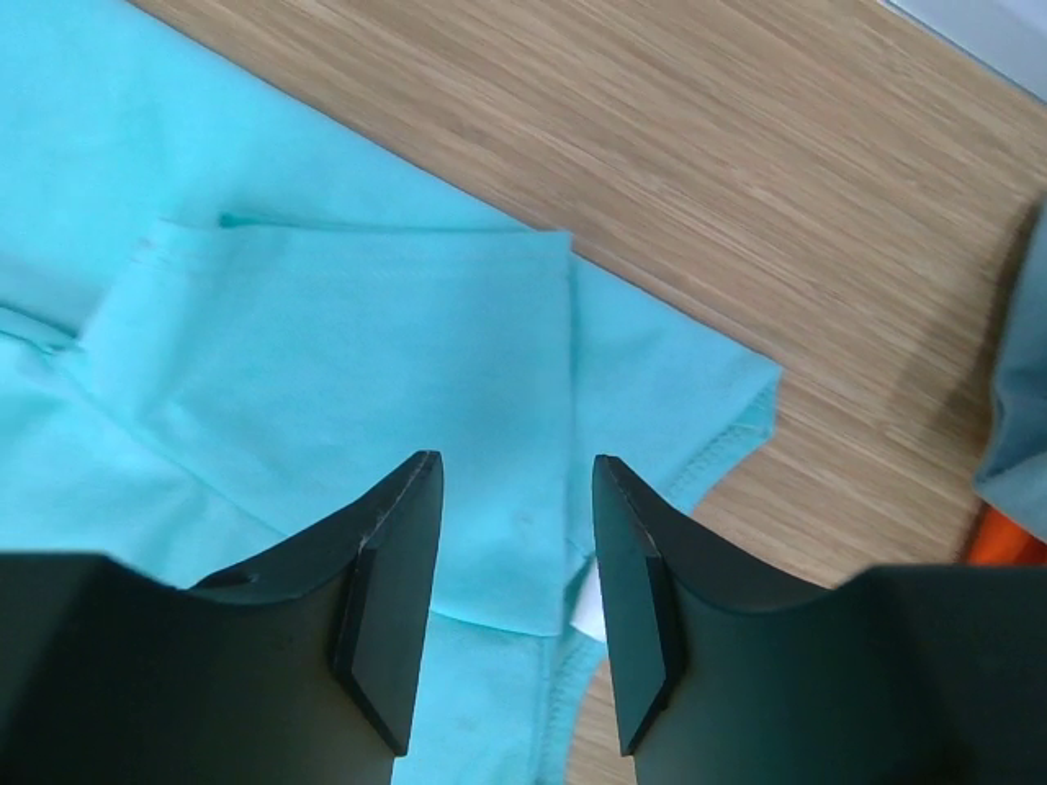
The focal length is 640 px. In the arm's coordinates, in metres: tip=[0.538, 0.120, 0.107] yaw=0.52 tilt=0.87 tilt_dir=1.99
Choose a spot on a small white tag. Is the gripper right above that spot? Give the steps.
Small white tag: pixel (586, 620)
Where the gripper would land: (489, 438)
Error right in the image ≈ 0.035 m
Error up in the image ≈ -0.066 m
Image right, in the arm's axes = (cos(yaw), sin(yaw)) = (cos(0.52), sin(0.52)) = (0.868, 0.497)
Image up, in the arm's axes = (-sin(yaw), cos(yaw)) = (-0.497, 0.868)
Move = error right × image right + error up × image up = 0.035 × (0.868, 0.497) + (-0.066) × (-0.497, 0.868) = (0.063, -0.040) m
New position = tip + move = (0.538, 0.120) + (0.063, -0.040) = (0.601, 0.080) m
Length of the move = √(0.063² + (-0.040)²) = 0.075 m
Lined up (within 0.02 m)? 0.075 ≥ 0.02, so no
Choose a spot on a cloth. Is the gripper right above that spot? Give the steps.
Cloth: pixel (220, 368)
Where the gripper would land: (489, 438)
Error right in the image ≈ -0.094 m
Error up in the image ≈ 0.024 m
Image right, in the arm's axes = (cos(yaw), sin(yaw)) = (cos(0.52), sin(0.52)) = (0.868, 0.497)
Image up, in the arm's axes = (-sin(yaw), cos(yaw)) = (-0.497, 0.868)
Move = error right × image right + error up × image up = -0.094 × (0.868, 0.497) + 0.024 × (-0.497, 0.868) = (-0.094, -0.026) m
New position = tip + move = (0.538, 0.120) + (-0.094, -0.026) = (0.444, 0.094) m
Length of the move = √((-0.094)² + (-0.026)²) = 0.098 m
Lined up (within 0.02 m)? 0.098 ≥ 0.02, so no
